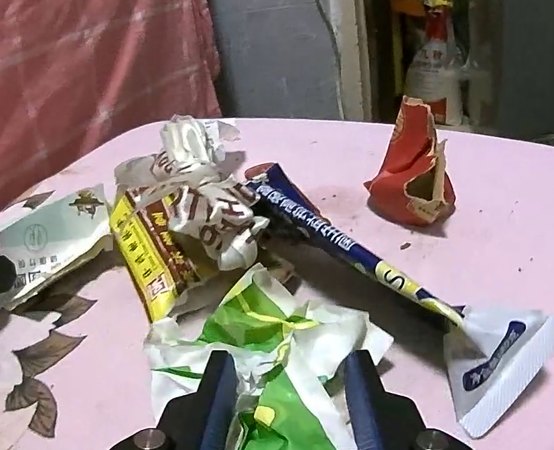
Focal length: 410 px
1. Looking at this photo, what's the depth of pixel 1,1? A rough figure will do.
roughly 29 cm
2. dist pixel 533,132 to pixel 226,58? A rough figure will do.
roughly 83 cm
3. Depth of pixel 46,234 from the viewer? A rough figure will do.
roughly 20 cm
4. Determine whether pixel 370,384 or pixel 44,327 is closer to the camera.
pixel 370,384
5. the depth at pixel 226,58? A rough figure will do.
roughly 76 cm
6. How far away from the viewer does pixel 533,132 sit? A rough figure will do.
roughly 97 cm
